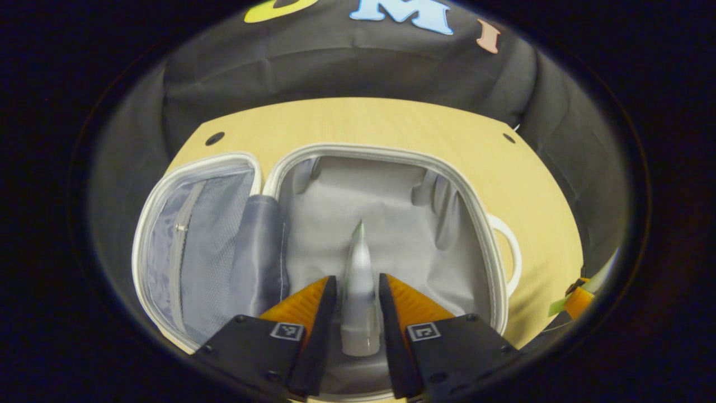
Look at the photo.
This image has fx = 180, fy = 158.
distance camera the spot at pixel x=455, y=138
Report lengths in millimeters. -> The spot at pixel x=455, y=138 sits about 403 millimeters away.
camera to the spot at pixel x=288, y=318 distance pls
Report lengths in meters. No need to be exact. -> It's 0.08 meters away.
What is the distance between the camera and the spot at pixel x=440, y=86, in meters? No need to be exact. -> That's 0.59 meters.
